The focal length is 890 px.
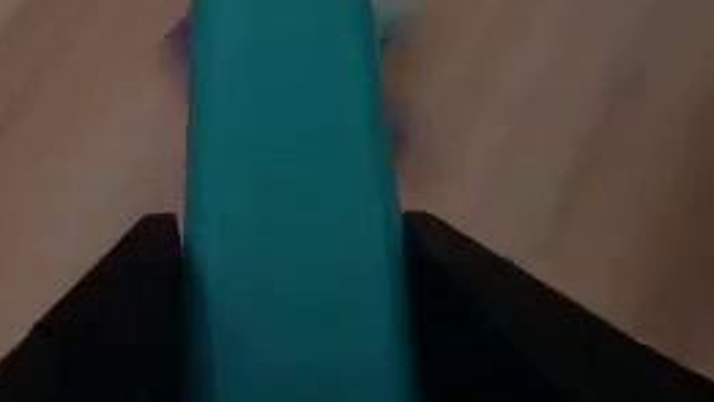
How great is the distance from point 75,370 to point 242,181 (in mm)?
36

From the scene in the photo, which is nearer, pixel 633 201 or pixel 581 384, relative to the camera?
pixel 581 384

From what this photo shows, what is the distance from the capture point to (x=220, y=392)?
0.086 meters

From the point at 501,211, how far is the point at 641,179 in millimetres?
38

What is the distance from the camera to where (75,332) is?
0.072 metres

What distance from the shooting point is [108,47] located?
0.275m

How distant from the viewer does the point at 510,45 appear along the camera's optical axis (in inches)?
10.57

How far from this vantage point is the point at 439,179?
0.253 m

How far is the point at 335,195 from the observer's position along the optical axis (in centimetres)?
9.8

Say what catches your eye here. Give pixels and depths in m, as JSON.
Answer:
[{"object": "cyan block", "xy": [285, 315], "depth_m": 0.091}]

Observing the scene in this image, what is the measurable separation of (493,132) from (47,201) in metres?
0.131

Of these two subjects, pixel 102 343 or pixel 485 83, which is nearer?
pixel 102 343

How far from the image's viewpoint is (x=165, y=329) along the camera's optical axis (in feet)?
0.255

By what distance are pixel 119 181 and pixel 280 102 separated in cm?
16.4

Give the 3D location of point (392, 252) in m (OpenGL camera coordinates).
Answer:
(0.003, -0.005, -0.096)

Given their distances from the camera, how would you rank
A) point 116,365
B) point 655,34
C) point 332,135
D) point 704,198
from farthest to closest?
1. point 655,34
2. point 704,198
3. point 332,135
4. point 116,365

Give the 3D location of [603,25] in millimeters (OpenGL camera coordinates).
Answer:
(71, 52, -270)

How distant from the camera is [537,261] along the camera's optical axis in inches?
9.56
